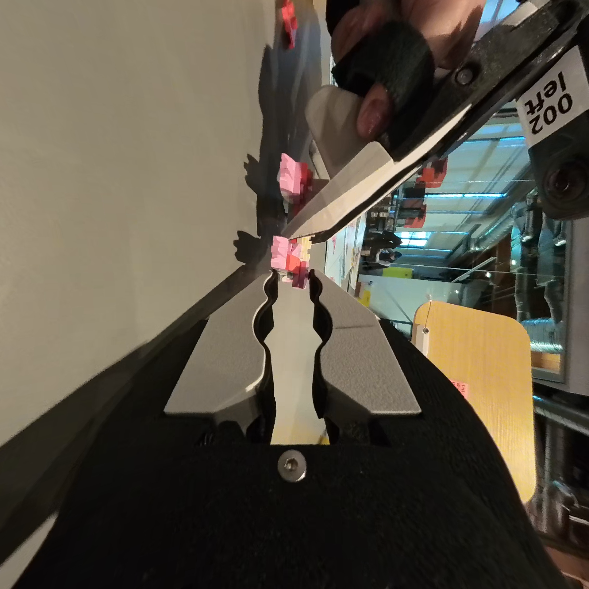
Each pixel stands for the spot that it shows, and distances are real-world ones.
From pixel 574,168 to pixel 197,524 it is 214 mm.
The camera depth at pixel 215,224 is 111 mm.
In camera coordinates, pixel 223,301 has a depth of 123 mm.
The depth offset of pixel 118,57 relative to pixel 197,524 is 23 mm.
